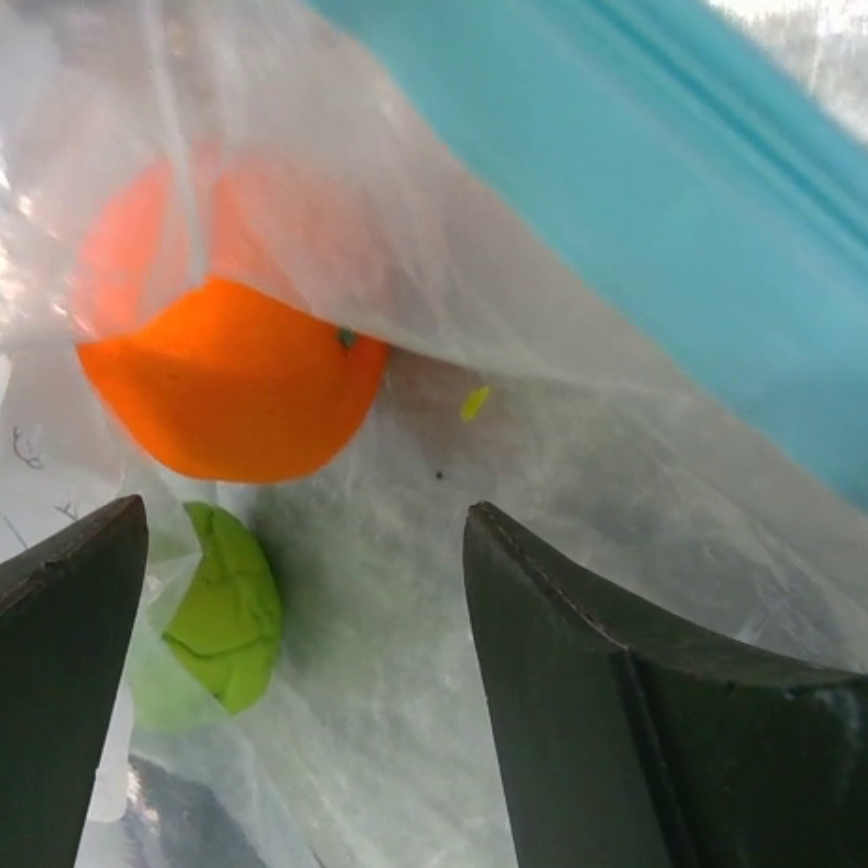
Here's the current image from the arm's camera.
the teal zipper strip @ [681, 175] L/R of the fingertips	Right.
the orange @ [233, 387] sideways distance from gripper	1.5 cm left.
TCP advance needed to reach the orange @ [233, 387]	2.6 cm.
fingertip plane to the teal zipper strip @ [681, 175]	3.0 cm.
